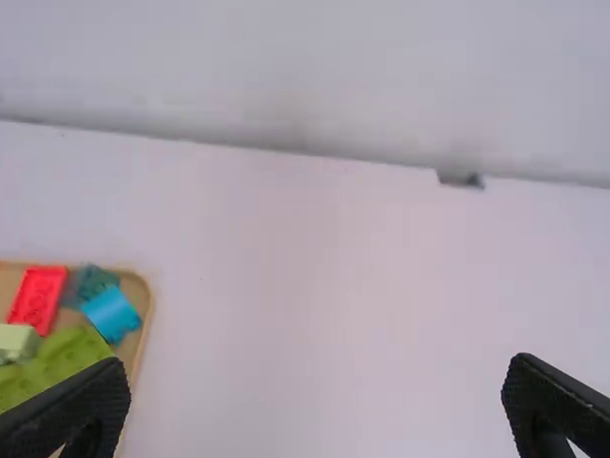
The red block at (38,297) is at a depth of 33.0 cm.
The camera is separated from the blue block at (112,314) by 31.7 cm.
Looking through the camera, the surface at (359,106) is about 48.7 cm away.
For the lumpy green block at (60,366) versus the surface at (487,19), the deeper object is the surface at (487,19).
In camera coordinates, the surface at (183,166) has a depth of 47.3 cm.
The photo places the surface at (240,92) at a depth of 47.2 cm.
